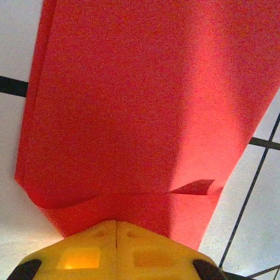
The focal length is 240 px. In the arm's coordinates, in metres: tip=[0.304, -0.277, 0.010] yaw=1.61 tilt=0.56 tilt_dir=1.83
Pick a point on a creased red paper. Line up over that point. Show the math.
Creased red paper: at (148, 107)
Going straight down, the gripper lands at: (111, 231)
Gap right in the picture ≈ 0.014 m
Gap up in the picture ≈ 0.047 m
Picture right, in the arm's axes = (cos(yaw), sin(yaw)) = (cos(1.61), sin(1.61)) = (-0.039, 0.999)
Picture up, in the arm's axes = (-sin(yaw), cos(yaw)) = (-0.999, -0.039)
Move = gap right · picture right + gap up · picture up = 0.014 · (-0.039, 0.999) + 0.047 · (-0.999, -0.039) = (-0.047, 0.012) m
New position = tip + move = (0.304, -0.277) + (-0.047, 0.012) = (0.257, -0.265) m
Distance to move = √((-0.047)² + 0.012²) = 0.049 m
Lined up to begin with (within 0.02 m)? 0.049 ≥ 0.02, so no
